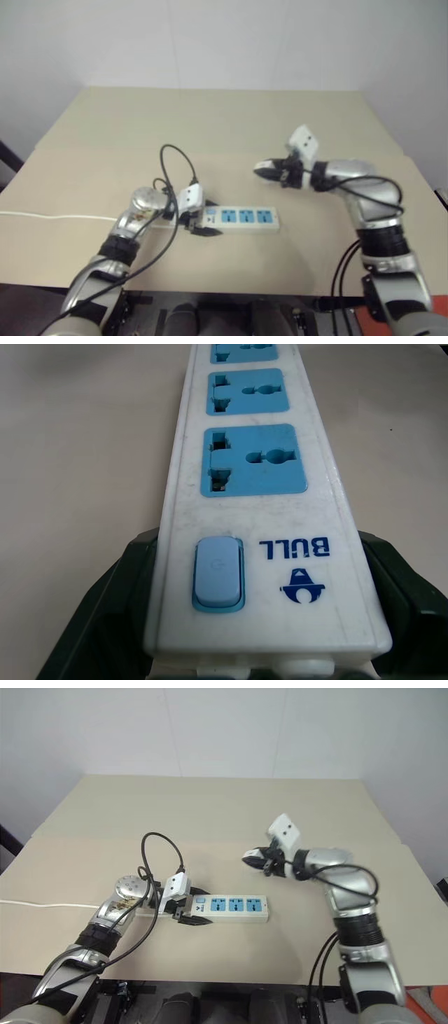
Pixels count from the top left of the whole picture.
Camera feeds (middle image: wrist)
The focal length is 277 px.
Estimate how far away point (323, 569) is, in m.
0.07
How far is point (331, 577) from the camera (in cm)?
6.7
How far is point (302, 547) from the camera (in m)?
0.07
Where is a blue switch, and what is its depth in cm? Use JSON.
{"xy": [220, 573], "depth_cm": 6.6}
